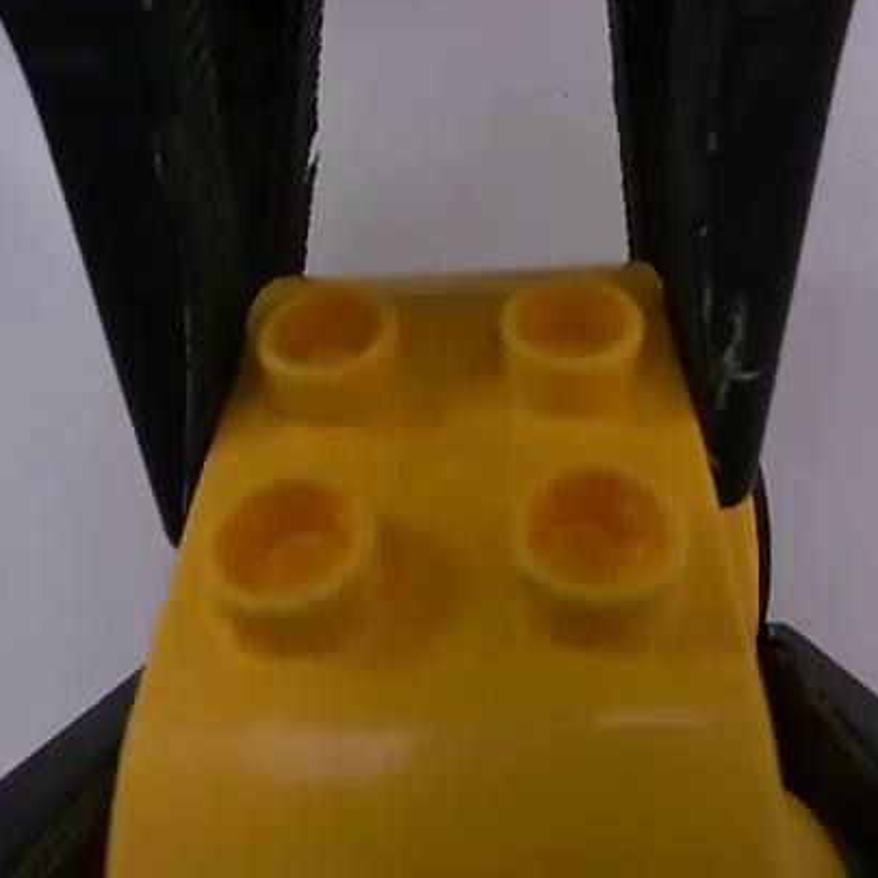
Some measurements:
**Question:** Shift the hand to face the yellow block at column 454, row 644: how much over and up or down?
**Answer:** 2 millimetres to the left, 35 millimetres up

